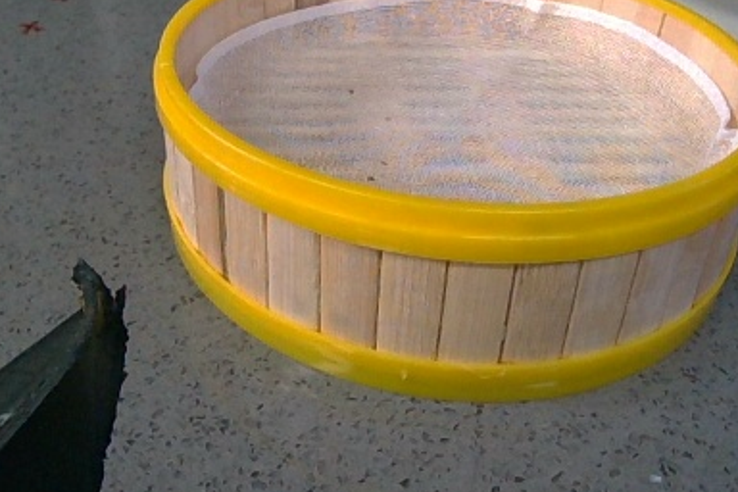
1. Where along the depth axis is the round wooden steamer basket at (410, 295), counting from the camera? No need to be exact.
203mm
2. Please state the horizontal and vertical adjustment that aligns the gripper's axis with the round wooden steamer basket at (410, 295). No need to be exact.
right: 2mm, down: 62mm
